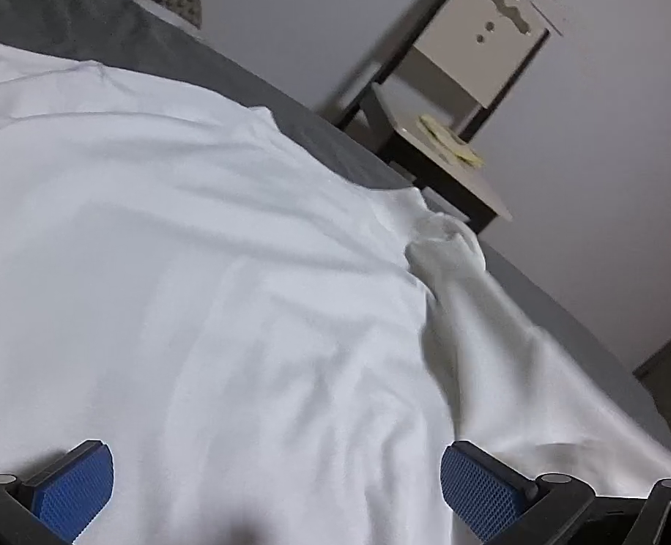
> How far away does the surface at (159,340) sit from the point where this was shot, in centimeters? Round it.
Approximately 19 centimeters.
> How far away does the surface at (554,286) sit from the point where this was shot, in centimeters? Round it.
Approximately 215 centimeters.
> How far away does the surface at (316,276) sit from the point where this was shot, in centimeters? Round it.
Approximately 29 centimeters.
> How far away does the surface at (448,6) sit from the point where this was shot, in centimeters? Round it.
Approximately 141 centimeters.
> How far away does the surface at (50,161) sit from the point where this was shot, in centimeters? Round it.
Approximately 21 centimeters.
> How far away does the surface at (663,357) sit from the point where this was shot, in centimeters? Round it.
Approximately 255 centimeters.
